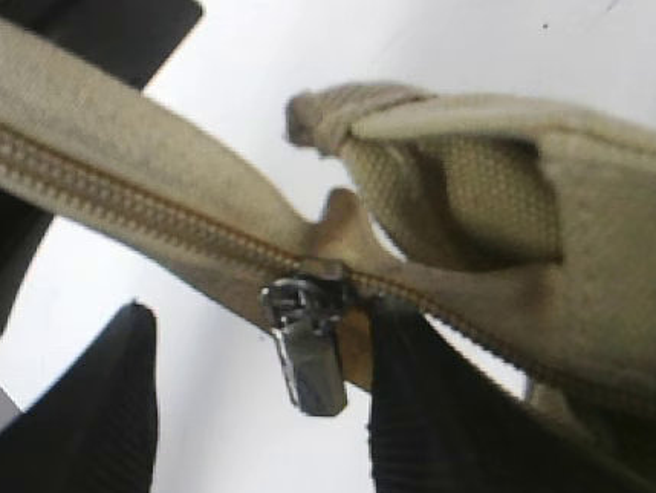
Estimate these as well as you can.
Is the spot at pixel <302, 193> farther from the camera than the spot at pixel <77, 369>? (yes/no)
Yes.
Please tell me whether the spot at pixel <98, 424> or the spot at pixel <202, 48> is farther from the camera.
Between the spot at pixel <98, 424> and the spot at pixel <202, 48>, the greater distance from the camera belongs to the spot at pixel <202, 48>.
Which has the larger distance to the camera, the spot at pixel <535, 444> or the spot at pixel <337, 440>?
In terms of distance to the camera, between the spot at pixel <535, 444> and the spot at pixel <337, 440> the larger belongs to the spot at pixel <337, 440>.
